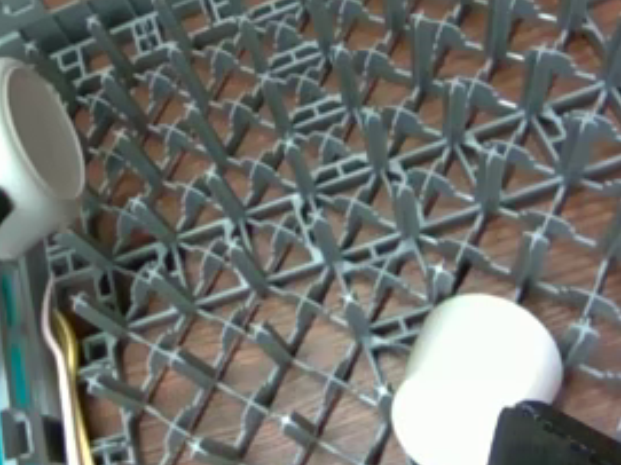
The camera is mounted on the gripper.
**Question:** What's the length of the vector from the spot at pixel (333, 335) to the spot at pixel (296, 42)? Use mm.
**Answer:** 228 mm

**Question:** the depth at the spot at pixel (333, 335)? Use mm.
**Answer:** 515 mm

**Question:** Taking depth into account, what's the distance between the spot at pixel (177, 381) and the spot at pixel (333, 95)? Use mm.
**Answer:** 236 mm

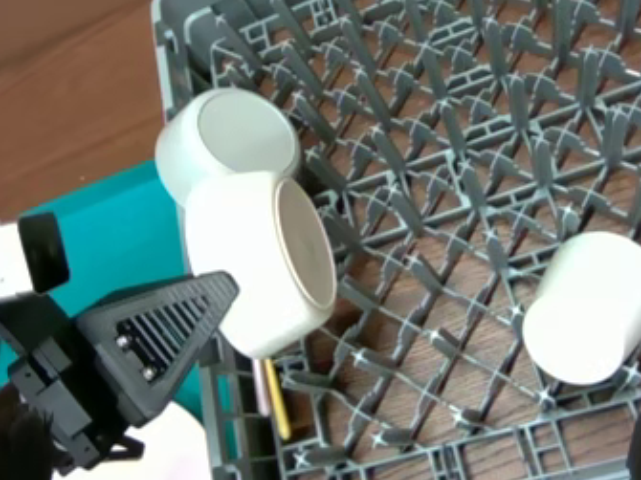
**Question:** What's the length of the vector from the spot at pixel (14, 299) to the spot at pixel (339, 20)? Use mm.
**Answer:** 364 mm

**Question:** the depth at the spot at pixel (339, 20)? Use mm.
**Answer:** 548 mm

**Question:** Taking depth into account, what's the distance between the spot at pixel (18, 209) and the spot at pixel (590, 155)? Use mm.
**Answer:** 581 mm

